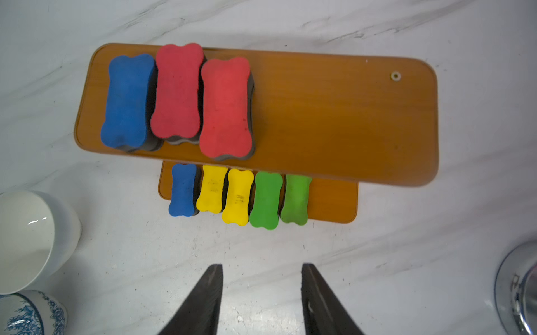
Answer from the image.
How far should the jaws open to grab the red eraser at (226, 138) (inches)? 1.4
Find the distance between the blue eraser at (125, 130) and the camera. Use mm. 140
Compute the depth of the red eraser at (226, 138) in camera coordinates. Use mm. 134
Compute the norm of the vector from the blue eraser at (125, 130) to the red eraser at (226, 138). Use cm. 7.7
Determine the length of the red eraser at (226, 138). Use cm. 7.0
